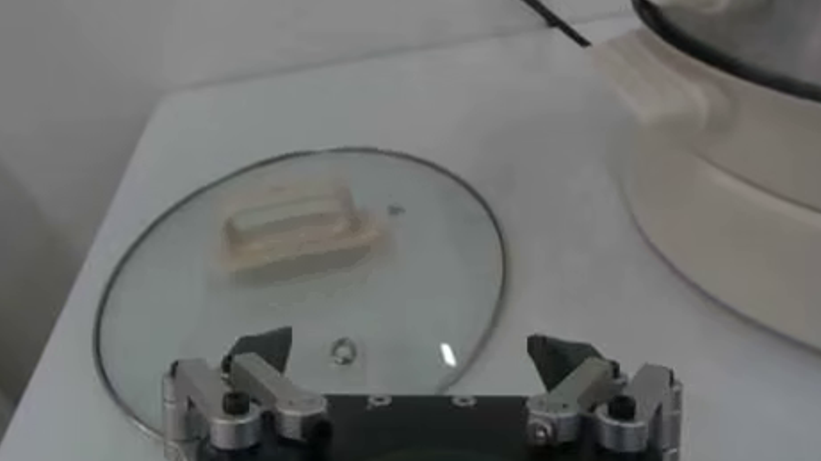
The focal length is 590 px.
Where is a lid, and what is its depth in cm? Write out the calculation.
Pixel: (303, 273)
Opposite edges: (95, 315), (503, 251)
Size in pixels = sqrt((503 - 95)^2 + (315 - 251)^2) = 413 px
Real size: about 28.0 cm
Depth = focal length * real size / size in pixels = 590 * 28.0 / 413 = 40.0 cm
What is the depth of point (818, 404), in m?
0.283
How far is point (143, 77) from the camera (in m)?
0.642
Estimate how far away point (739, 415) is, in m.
0.285
